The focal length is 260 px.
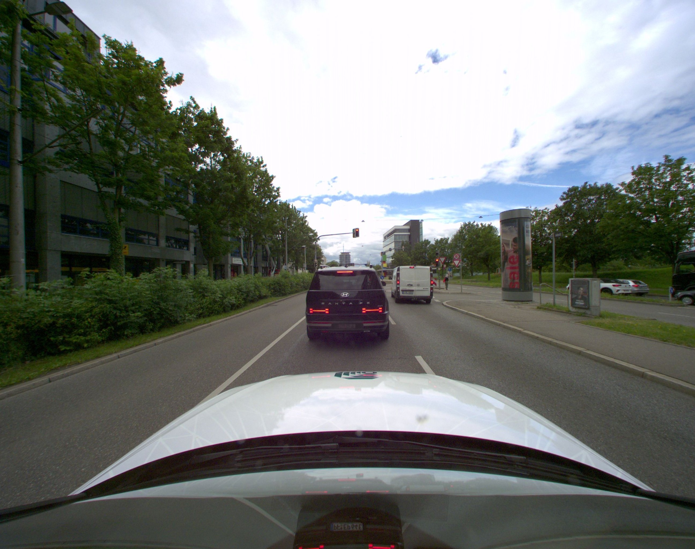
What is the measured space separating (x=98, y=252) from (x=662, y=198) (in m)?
41.0

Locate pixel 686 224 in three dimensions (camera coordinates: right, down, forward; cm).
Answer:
(2684, -385, 2087)

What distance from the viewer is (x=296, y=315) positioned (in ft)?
32.4

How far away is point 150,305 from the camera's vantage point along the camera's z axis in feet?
23.4

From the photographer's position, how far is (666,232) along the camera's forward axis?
71.2ft

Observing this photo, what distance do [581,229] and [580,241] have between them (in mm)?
3422

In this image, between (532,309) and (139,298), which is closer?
(139,298)

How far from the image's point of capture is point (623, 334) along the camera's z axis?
19.1 ft

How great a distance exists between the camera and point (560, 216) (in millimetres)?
32047

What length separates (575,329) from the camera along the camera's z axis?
629 centimetres

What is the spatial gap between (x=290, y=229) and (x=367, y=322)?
41.6 meters

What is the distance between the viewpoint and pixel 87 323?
5447mm

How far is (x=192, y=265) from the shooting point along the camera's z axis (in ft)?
81.7

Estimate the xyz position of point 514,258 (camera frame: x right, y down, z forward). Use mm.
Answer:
(8529, -754, 13657)

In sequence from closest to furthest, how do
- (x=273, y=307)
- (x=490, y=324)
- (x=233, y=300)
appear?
(x=490, y=324) → (x=233, y=300) → (x=273, y=307)

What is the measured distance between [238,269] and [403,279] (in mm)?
28954

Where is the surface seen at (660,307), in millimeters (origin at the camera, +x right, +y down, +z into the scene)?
(18442, 2063, 15557)

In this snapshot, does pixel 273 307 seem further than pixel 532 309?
Yes

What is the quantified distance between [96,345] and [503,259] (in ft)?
53.8

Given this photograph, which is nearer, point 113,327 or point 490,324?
point 113,327

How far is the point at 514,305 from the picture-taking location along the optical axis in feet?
38.7

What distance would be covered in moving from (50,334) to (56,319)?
0.39 m

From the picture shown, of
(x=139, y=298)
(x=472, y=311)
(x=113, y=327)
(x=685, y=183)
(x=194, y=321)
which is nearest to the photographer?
(x=113, y=327)
